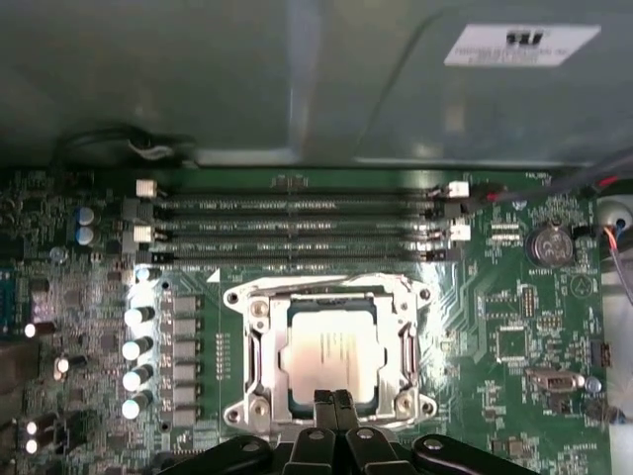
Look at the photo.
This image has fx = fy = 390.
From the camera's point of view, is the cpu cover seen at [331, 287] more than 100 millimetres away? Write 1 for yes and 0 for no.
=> 1
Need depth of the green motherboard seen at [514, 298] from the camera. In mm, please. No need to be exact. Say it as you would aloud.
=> One hundred ninety-eight millimetres.
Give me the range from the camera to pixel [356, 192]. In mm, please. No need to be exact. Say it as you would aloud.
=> One hundred ninety-four millimetres.
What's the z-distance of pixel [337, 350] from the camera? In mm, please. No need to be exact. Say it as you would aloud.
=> One hundred eighty-two millimetres.
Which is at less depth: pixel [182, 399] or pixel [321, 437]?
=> Pixel [321, 437].
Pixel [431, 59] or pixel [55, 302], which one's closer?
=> Pixel [431, 59].
